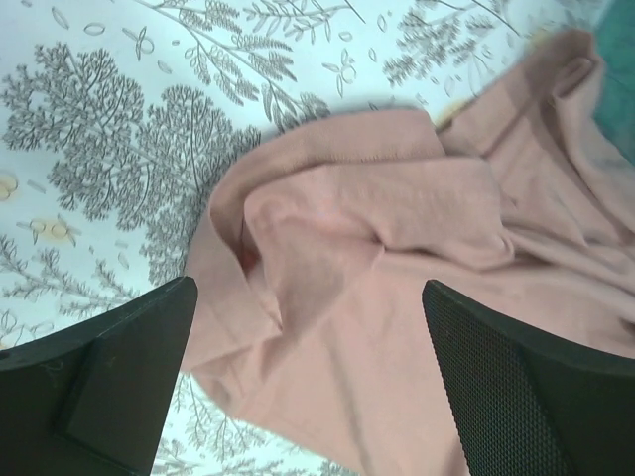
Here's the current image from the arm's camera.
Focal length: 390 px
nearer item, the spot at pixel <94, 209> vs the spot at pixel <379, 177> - the spot at pixel <94, 209>
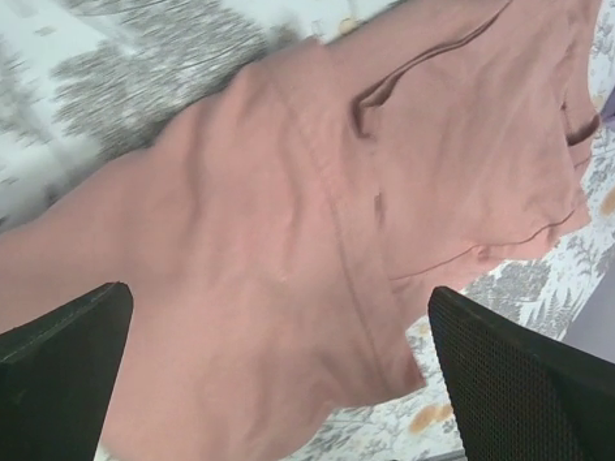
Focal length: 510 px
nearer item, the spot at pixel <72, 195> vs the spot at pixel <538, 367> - the spot at pixel <538, 367>
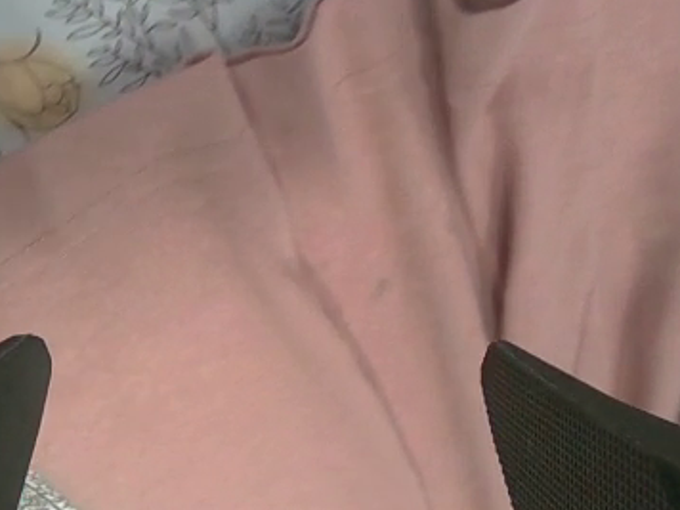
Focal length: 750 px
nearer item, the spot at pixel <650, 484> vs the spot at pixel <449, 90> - the spot at pixel <650, 484>
